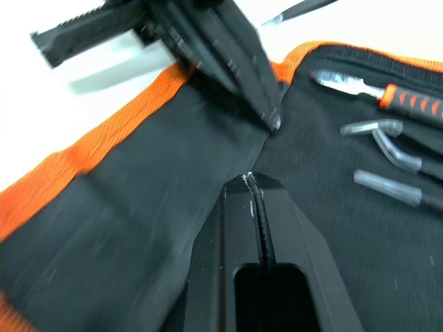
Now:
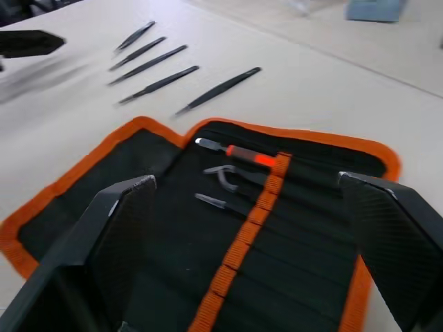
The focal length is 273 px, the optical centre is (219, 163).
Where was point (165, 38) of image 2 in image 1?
out of view
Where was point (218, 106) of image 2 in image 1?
[326, 25]
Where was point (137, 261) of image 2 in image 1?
on the gripper
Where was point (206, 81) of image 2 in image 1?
out of view
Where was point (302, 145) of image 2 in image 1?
out of view
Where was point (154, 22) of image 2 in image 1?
out of view
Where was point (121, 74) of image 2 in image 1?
out of view
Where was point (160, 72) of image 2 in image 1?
out of view
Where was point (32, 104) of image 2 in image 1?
out of view
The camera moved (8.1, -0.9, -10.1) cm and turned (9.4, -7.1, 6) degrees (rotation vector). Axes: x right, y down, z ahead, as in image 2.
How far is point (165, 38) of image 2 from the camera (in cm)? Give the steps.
Same point in image 1: out of view, so can't triangulate
Estimated depth: about 41.6 cm
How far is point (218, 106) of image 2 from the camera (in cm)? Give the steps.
Same point in image 1: (326, 25)
Lens distortion: small
Corrected for the turn = (326, 25) rotated by (-9.4, 7.1, -6) degrees = (345, 60)
Parallax in x = 345 - 218 = 127 px
Pixels from centre = 345 - 219 = 126 px
Depth = (focal length * move right - pixels from centre * move ahead) / parallax = (273 * 8.1 - 126 * (-10.1)) / 127 = (2211.3 - (-1272.6)) / 127 = 3483.9 / 127 = 27.4 cm
